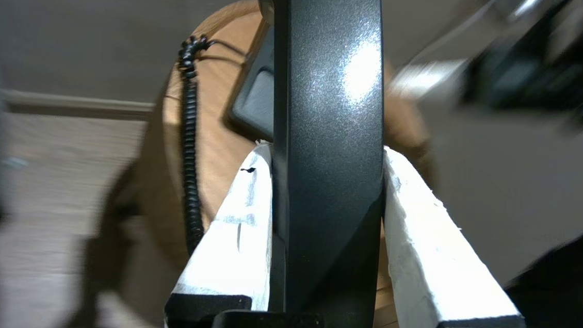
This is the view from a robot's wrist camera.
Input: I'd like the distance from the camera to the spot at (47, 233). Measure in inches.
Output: 29.1
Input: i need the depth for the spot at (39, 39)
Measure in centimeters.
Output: 56.1
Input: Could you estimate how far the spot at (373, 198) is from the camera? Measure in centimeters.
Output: 11.5
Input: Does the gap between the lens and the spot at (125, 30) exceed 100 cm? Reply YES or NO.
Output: NO
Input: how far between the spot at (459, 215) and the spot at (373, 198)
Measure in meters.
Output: 1.041
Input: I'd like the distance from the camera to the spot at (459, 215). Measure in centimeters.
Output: 102.0
